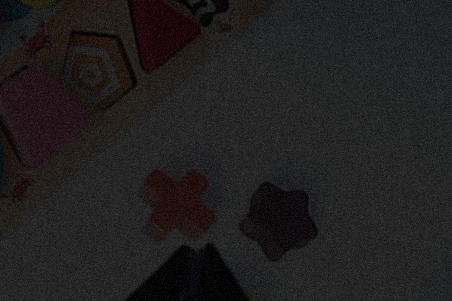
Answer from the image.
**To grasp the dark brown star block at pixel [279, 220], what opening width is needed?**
3.8 centimeters.

